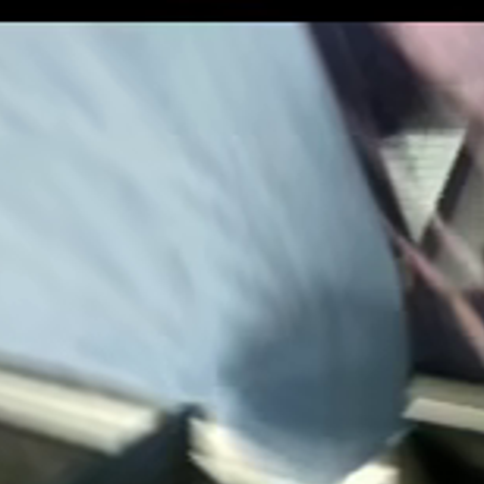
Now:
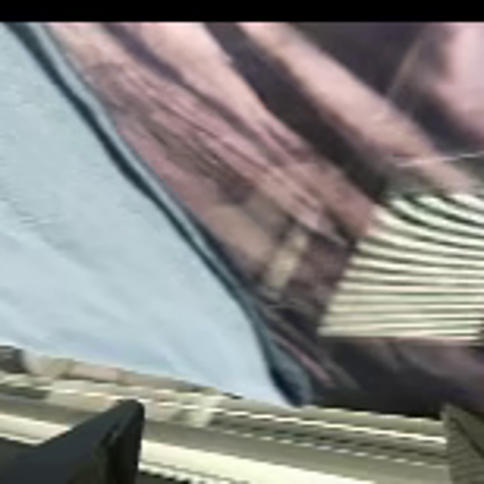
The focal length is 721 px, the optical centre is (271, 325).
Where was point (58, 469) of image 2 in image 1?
on the gripper
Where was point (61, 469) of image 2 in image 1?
on the gripper
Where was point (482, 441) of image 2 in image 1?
on the gripper
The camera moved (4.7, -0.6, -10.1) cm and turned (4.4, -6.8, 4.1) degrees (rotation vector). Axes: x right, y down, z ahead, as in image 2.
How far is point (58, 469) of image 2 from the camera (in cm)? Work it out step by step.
In image 1: it moves with the camera, so can't triangulate
Depth by eye ≈ 14.4 cm
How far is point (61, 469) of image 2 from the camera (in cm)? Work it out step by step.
In image 1: it moves with the camera, so can't triangulate
Depth by eye ≈ 14.5 cm
